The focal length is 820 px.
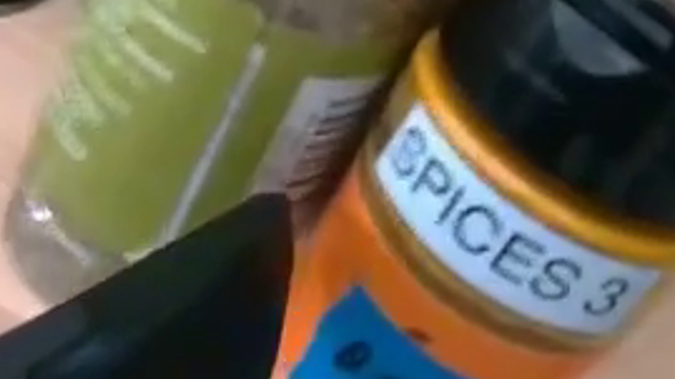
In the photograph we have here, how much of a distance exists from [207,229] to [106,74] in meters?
0.029

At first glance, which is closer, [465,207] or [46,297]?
[465,207]

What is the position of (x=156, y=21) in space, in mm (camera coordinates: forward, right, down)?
(103, -22, -21)

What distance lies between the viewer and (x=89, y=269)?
0.423 feet

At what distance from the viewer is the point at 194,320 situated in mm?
79

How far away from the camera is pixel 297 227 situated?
124 mm

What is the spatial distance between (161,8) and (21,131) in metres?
0.096

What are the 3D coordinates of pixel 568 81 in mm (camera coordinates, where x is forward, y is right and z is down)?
(85, 25, -12)

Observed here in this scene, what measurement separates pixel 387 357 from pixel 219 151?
0.035 metres

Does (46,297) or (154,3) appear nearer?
(154,3)

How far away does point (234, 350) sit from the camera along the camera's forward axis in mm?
89

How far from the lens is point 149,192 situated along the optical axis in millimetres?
118

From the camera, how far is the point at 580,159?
88 millimetres

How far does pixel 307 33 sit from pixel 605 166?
4.0cm

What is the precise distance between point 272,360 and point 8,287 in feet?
0.433

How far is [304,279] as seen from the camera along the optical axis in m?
0.120

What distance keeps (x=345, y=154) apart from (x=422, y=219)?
0.077 feet

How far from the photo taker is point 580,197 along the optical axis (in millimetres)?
90

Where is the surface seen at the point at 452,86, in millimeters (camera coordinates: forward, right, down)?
(95, 14, -12)

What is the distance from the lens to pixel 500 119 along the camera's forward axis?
9.0 centimetres
